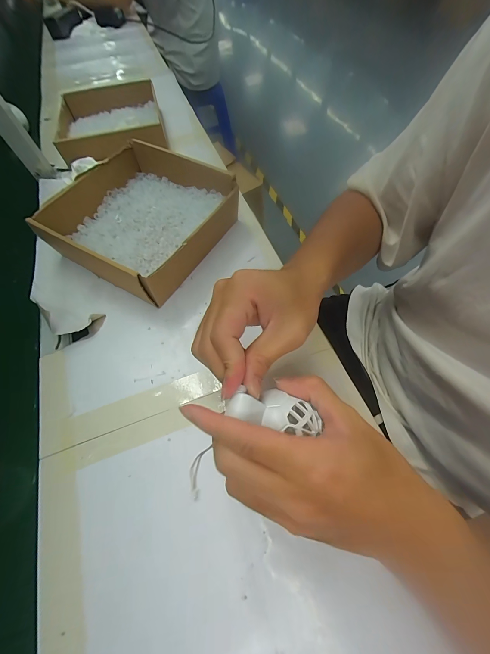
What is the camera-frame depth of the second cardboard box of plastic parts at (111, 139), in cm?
55.0
